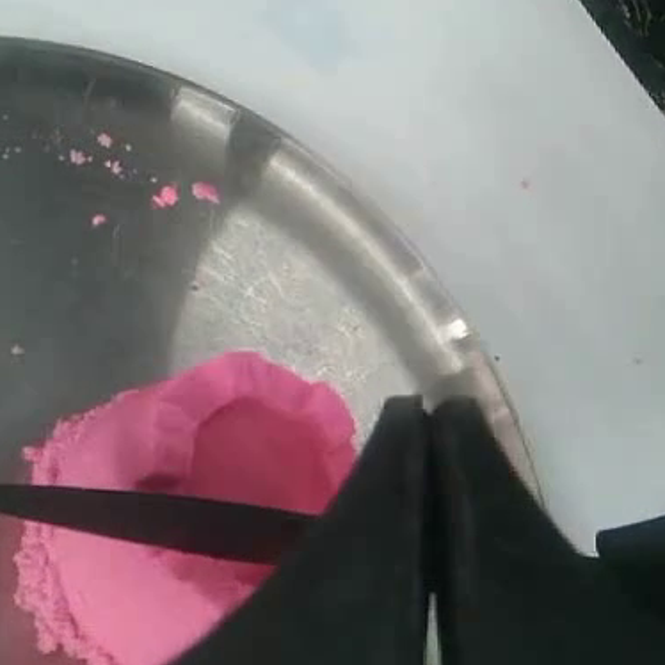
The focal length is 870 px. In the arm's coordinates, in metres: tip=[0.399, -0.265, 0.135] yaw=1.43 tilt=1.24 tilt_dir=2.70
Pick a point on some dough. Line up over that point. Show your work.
Dough: pixel (148, 587)
Going straight down, the gripper lands at: (97, 653)
Gap right in the image ≈ 0.003 m
Gap up in the image ≈ 0.009 m
Image right, in the arm's axes = (cos(yaw), sin(yaw)) = (cos(1.43), sin(1.43)) = (0.140, 0.990)
Image up, in the arm's axes = (-sin(yaw), cos(yaw)) = (-0.990, 0.140)
Move = gap right * image right + gap up * image up = 0.003 * (0.140, 0.990) + 0.009 * (-0.990, 0.140) = (-0.008, 0.004) m
Target = tip + move = (0.399, -0.265) + (-0.008, 0.004) = (0.391, -0.261) m
Length of the move = sqrt((-0.008)^2 + 0.004^2) = 0.009 m
Already lined up (within 0.02 m)? 0.009 < 0.02, so yes
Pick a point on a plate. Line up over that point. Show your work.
Plate: pixel (315, 205)
Going straight down, the gripper lands at: (97, 653)
Gap right in the image ≈ 0.034 m
Gap up in the image ≈ 0.145 m
Image right, in the arm's axes = (cos(yaw), sin(yaw)) = (cos(1.43), sin(1.43)) = (0.140, 0.990)
Image up, in the arm's axes = (-sin(yaw), cos(yaw)) = (-0.990, 0.140)
Move = gap right * image right + gap up * image up = 0.034 * (0.140, 0.990) + 0.145 * (-0.990, 0.140) = (-0.139, 0.054) m
Target = tip + move = (0.399, -0.265) + (-0.139, 0.054) = (0.260, -0.211) m
Length of the move = sqrt((-0.139)^2 + 0.054^2) = 0.149 m
Already lined up (within 0.02 m)? 0.149 >= 0.02, so no
